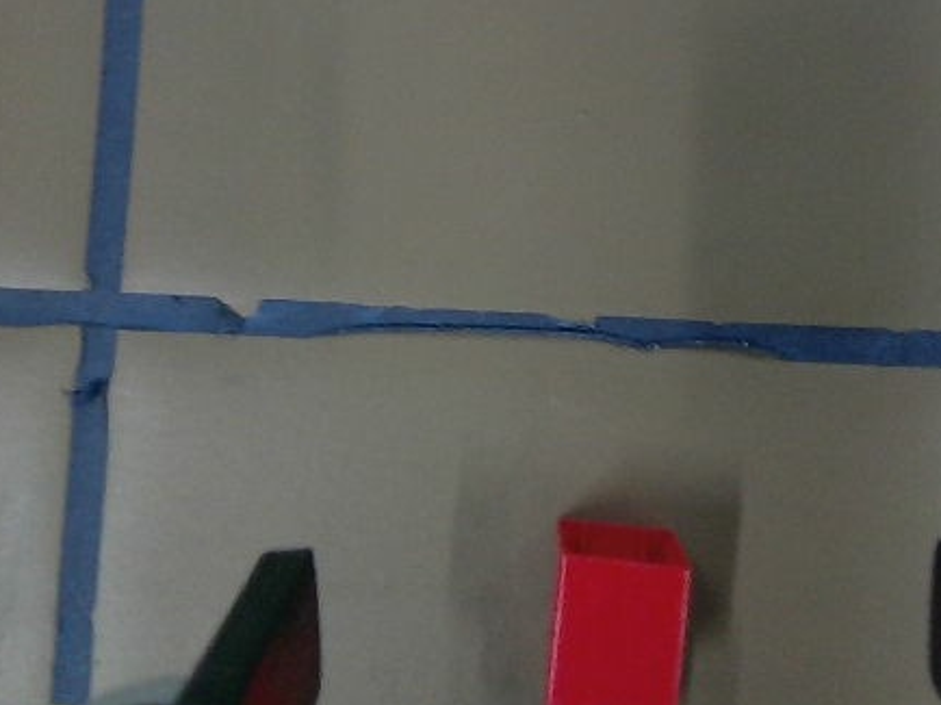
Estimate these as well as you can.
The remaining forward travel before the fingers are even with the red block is 2.8 inches.
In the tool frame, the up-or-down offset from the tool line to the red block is 1.4 inches down.
